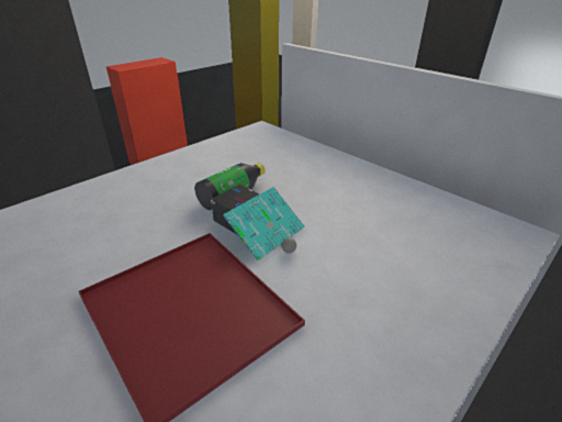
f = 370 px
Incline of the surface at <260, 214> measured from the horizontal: 35 deg
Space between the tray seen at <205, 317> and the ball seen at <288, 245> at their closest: 2.9 inches
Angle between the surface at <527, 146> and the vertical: 0 deg
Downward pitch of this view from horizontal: 34 deg
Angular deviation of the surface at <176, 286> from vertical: 90 deg
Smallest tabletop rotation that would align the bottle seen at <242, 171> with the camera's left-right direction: 48 deg
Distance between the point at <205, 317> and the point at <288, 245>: 7.4 inches
